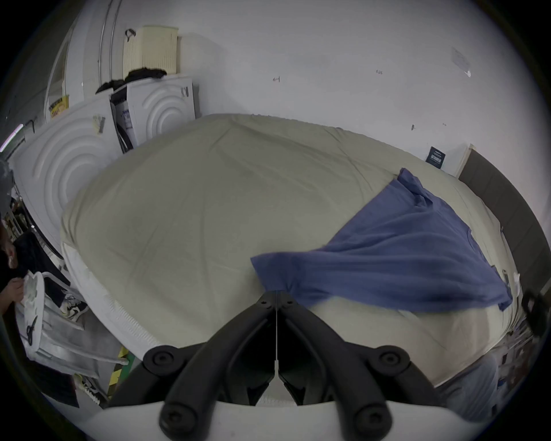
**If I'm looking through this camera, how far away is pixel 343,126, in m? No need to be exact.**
~0.92 meters

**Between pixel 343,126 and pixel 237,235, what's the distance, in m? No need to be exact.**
~1.08 meters

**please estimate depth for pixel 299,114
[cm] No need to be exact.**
~95 centimeters

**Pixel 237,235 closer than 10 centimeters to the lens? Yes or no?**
No

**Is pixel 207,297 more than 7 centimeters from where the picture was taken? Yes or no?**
Yes

